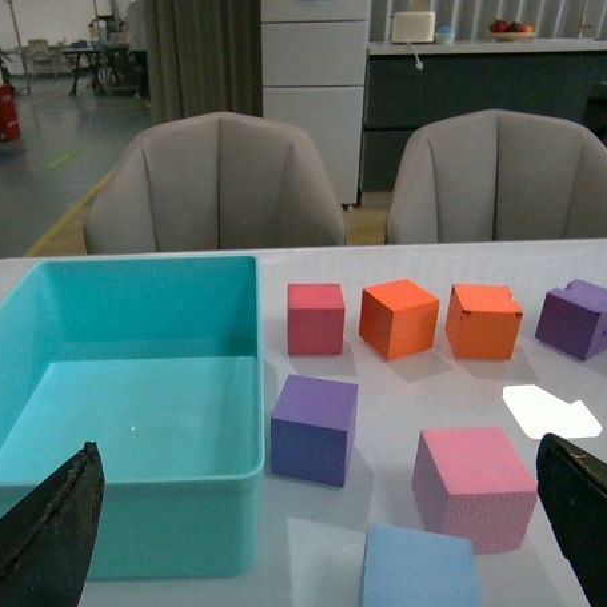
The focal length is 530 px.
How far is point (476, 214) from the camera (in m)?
1.043
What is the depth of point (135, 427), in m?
0.487
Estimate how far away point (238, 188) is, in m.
1.021
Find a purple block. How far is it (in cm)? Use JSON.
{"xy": [311, 427], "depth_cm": 39.1}
